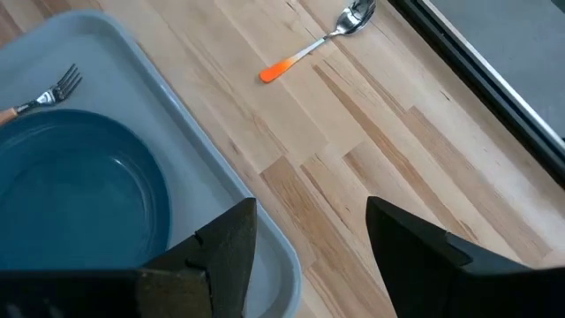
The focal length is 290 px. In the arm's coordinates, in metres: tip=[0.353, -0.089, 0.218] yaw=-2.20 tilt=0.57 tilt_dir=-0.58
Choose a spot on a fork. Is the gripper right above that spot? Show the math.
Fork: at (59, 91)
Where the gripper would land: (302, 216)
Error right in the picture ≈ -0.302 m
Error up in the picture ≈ 0.152 m
Picture right, in the arm's axes = (cos(yaw), sin(yaw)) = (cos(-2.20), sin(-2.20)) = (-0.589, -0.808)
Picture up, in the arm's axes = (-sin(yaw), cos(yaw)) = (0.808, -0.589)
Move = error right × picture right + error up × picture up = -0.302 × (-0.589, -0.808) + 0.152 × (0.808, -0.589) = (0.301, 0.154) m
New position = tip + move = (0.353, -0.089) + (0.301, 0.154) = (0.654, 0.065) m
Length of the move = √(0.301² + 0.154²) = 0.338 m
Lined up (within 0.02 m)? 0.338 ≥ 0.02, so no
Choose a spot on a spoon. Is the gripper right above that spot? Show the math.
Spoon: at (354, 18)
Where the gripper would land: (302, 216)
Error right in the picture ≈ 0.068 m
Error up in the picture ≈ 0.245 m
Picture right, in the arm's axes = (cos(yaw), sin(yaw)) = (cos(-2.20), sin(-2.20)) = (-0.589, -0.808)
Picture up, in the arm's axes = (-sin(yaw), cos(yaw)) = (0.808, -0.589)
Move = error right × picture right + error up × picture up = 0.068 × (-0.589, -0.808) + 0.245 × (0.808, -0.589) = (0.158, -0.199) m
New position = tip + move = (0.353, -0.089) + (0.158, -0.199) = (0.511, -0.288) m
Length of the move = √(0.158² + (-0.199)²) = 0.254 m
Lined up (within 0.02 m)? 0.254 ≥ 0.02, so no
